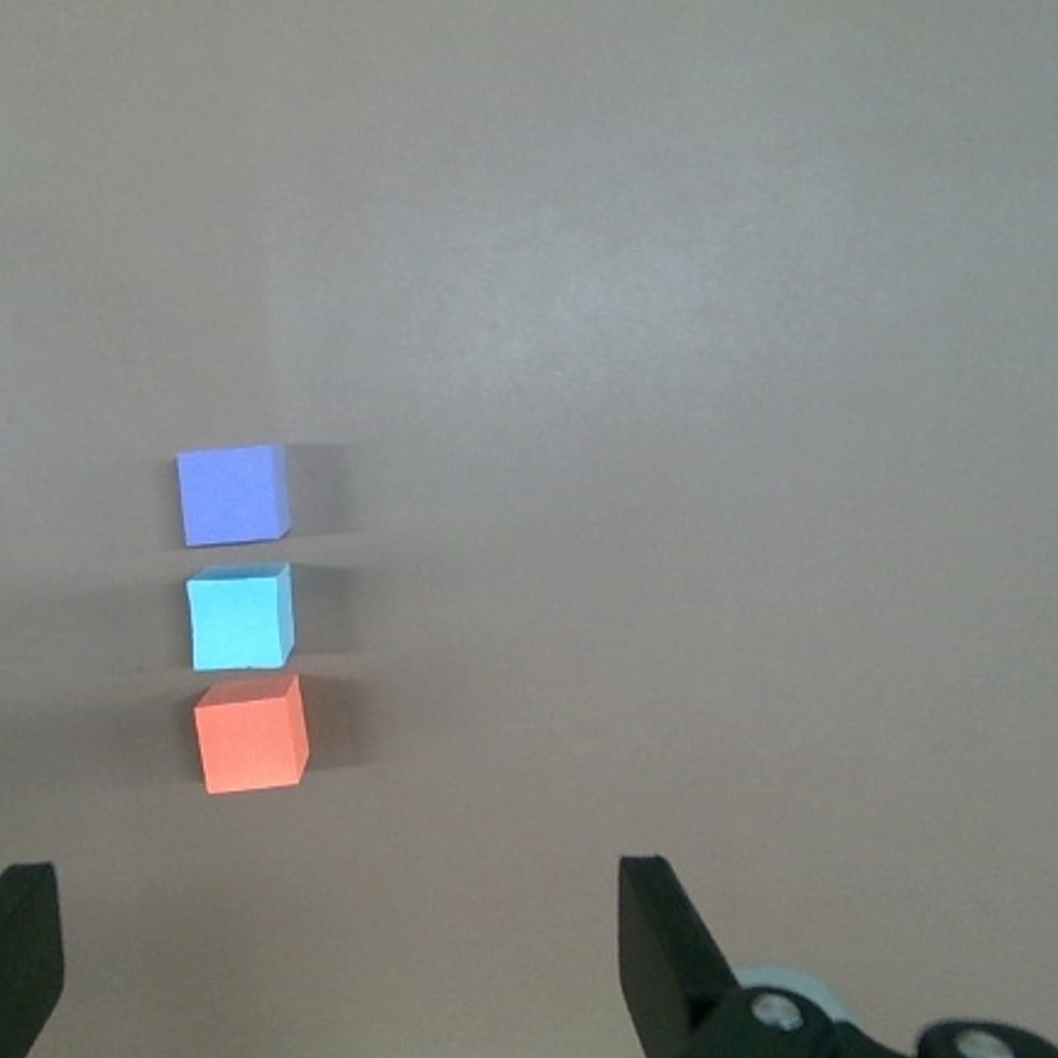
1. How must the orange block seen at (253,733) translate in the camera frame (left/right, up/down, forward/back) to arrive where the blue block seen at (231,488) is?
left: 1.0 cm / up: 16.0 cm / back: 2.7 cm
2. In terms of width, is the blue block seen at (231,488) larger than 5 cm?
yes
